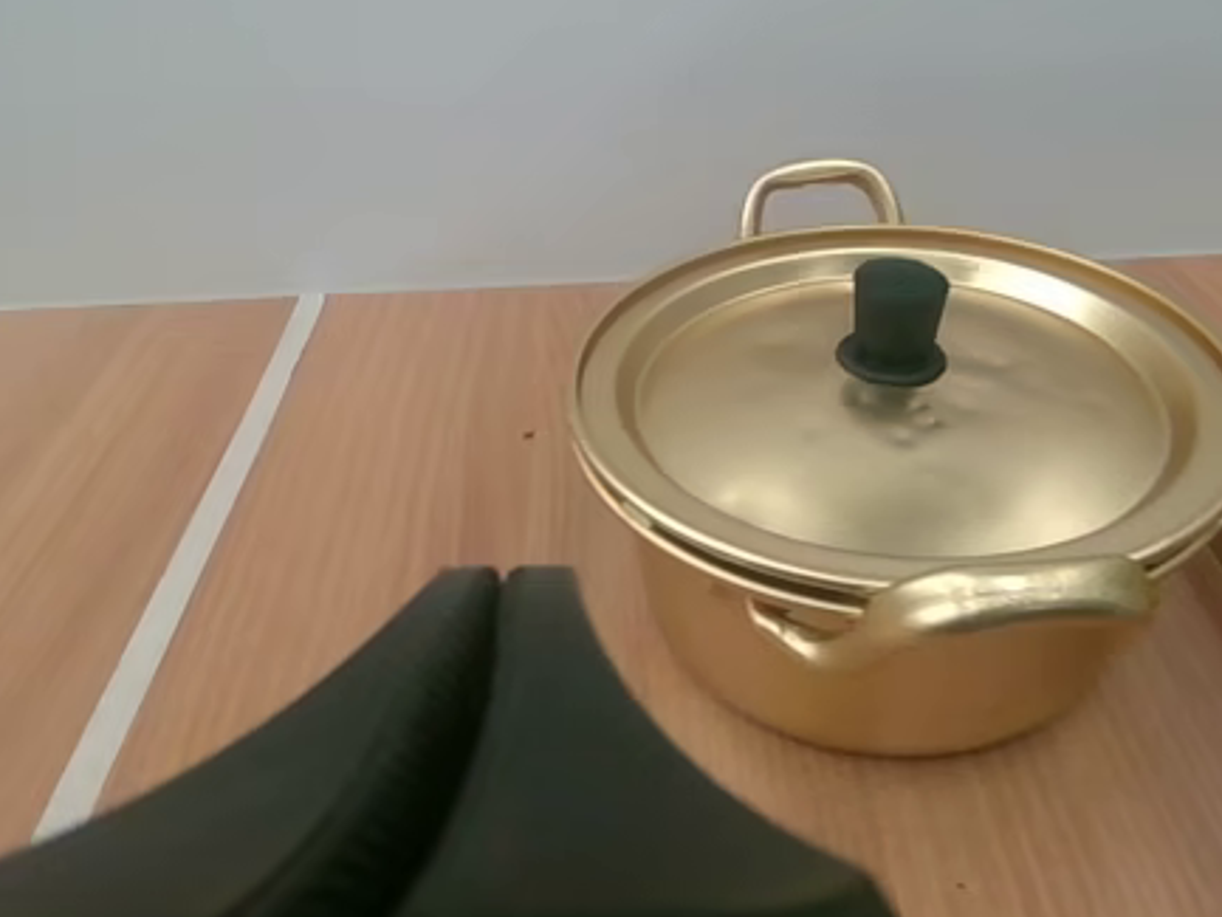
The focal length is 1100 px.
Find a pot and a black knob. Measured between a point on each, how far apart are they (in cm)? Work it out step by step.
Pot: pixel (910, 461), depth ≈ 25.5 cm
Black knob: pixel (904, 292), depth ≈ 26.6 cm
Gap across the image ≈ 4.0 cm
Depth gap = 26.6 − 25.5 = 1.1 cm
Total distance = √(gap across the image² + depth gap²) = √(4.0² + 1.1²) = 4.1 cm
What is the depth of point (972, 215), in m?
0.48
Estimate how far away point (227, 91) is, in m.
0.46
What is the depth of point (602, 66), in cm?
44.8
